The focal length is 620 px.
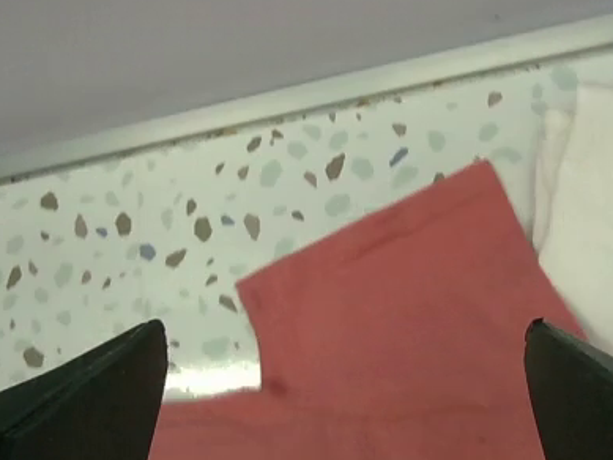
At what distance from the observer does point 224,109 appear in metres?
0.488

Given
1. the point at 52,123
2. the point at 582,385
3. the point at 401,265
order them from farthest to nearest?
the point at 52,123
the point at 401,265
the point at 582,385

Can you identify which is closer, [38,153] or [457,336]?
[457,336]

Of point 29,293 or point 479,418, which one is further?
point 29,293

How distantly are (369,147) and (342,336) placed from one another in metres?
0.134

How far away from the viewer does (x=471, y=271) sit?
0.377 meters

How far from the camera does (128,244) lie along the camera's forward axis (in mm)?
495

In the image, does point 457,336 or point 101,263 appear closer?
point 457,336

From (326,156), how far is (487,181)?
0.117 metres

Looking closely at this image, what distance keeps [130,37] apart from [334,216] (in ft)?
0.586

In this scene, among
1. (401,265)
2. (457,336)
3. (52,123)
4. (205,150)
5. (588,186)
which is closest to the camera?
(588,186)

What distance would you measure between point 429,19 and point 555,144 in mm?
122

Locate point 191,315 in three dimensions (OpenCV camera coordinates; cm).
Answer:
(-8.5, 6.4, 46.4)

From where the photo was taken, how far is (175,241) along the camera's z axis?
48.1 cm

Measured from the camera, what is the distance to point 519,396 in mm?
335

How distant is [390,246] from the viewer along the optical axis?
411 millimetres

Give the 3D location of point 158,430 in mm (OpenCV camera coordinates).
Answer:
(-108, 148, 454)

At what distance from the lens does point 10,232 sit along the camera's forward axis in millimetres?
539

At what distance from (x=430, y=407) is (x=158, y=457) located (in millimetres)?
208

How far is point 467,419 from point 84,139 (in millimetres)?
377

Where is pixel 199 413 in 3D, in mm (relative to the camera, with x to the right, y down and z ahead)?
(-77, 132, 446)

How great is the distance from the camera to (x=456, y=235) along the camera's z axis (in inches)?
15.44

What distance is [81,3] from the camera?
378mm
